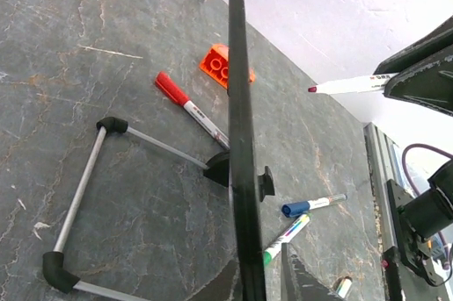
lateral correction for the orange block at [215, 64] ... left
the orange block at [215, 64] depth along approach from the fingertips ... 35.4 cm
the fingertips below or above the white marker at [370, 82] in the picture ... below
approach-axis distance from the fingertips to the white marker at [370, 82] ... 13.4 cm
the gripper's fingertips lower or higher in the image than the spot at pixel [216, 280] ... higher
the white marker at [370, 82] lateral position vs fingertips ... right 6.6 cm
